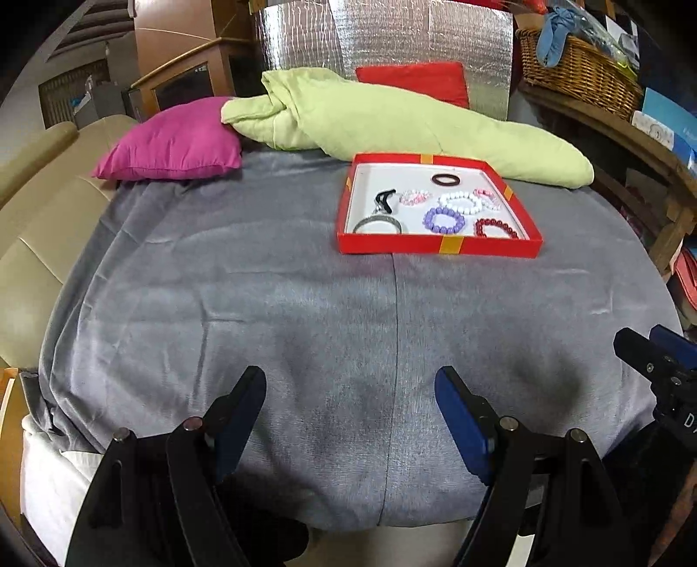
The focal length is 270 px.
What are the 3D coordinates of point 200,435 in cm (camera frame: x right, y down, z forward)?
(-4.6, 4.2, 6.6)

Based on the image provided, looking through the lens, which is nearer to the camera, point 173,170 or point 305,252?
point 305,252

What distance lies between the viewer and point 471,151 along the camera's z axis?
43.8 centimetres

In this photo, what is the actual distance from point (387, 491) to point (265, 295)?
23.2 cm

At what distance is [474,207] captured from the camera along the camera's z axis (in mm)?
363

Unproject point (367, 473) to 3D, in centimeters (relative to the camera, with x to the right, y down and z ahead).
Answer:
(1.6, 13.9, 18.2)

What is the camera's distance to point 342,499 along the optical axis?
0.585 ft

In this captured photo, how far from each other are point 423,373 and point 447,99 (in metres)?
0.990

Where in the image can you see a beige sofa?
(31, 218)

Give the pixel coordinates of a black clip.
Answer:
(384, 198)

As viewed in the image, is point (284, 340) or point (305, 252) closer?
point (284, 340)

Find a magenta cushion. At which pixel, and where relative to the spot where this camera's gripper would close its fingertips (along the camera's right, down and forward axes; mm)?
(174, 145), offset (-394, -385, 308)

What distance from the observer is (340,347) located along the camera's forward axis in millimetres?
241

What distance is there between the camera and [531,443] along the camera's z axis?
60 mm

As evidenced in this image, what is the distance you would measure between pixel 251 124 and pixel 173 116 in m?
0.251

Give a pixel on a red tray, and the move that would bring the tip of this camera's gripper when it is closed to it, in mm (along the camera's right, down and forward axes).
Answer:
(439, 248), offset (109, -95, 172)

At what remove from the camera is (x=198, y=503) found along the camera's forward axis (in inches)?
1.64

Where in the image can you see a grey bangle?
(376, 226)

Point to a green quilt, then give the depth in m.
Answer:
[393,127], 0.435 m

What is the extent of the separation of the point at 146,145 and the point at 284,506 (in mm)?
705

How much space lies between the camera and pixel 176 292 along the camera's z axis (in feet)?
1.017

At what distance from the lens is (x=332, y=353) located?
0.238m

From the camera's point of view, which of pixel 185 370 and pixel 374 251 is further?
pixel 374 251
